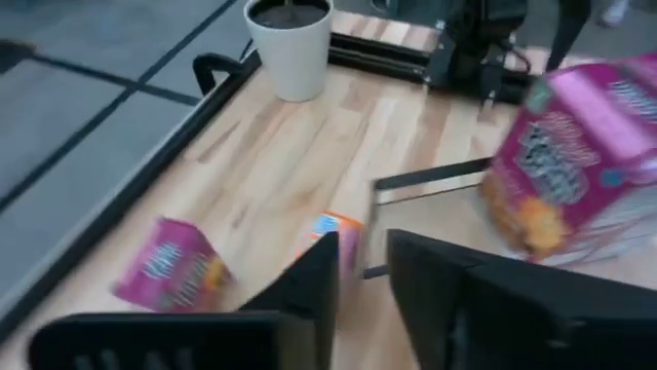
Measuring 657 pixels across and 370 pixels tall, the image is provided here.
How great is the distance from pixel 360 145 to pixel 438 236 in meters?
0.28

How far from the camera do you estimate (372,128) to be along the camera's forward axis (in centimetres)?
53.1

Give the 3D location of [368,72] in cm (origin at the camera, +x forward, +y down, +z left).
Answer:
(61.8, -21.5, -6.8)

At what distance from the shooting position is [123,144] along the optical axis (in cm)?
167.2

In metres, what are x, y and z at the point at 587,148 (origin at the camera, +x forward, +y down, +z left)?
(0.153, -0.018, -0.119)

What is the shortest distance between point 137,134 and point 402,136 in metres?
1.65

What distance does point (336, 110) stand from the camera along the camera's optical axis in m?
0.56

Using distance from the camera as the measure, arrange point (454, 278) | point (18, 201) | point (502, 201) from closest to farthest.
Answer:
point (454, 278)
point (502, 201)
point (18, 201)

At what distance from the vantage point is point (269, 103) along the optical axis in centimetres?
57.4

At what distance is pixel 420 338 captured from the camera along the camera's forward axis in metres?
0.08

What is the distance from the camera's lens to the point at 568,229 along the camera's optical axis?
6.88 inches

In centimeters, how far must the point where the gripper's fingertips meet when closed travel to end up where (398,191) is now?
17.1

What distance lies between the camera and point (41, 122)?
177.3 cm

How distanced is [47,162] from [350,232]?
6.302ft

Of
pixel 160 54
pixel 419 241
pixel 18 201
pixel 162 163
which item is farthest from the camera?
pixel 160 54

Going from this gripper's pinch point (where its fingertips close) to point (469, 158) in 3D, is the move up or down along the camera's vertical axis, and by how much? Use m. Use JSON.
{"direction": "up", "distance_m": 0.062}

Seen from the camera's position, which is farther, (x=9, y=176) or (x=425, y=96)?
(x=9, y=176)

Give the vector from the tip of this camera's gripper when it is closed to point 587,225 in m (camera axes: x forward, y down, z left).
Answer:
(0.057, 0.000, -0.120)

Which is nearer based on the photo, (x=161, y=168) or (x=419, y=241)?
(x=419, y=241)

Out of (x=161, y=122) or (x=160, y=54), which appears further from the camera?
(x=160, y=54)

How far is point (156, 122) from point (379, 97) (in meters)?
1.58

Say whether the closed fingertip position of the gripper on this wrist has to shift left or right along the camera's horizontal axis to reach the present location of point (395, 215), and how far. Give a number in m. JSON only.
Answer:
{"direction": "right", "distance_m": 0.041}

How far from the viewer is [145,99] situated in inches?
74.39

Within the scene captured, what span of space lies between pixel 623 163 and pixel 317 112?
1.505ft

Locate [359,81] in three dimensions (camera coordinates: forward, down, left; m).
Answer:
(0.603, -0.193, -0.052)

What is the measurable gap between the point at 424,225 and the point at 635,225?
12.3 cm

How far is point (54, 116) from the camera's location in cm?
179.7
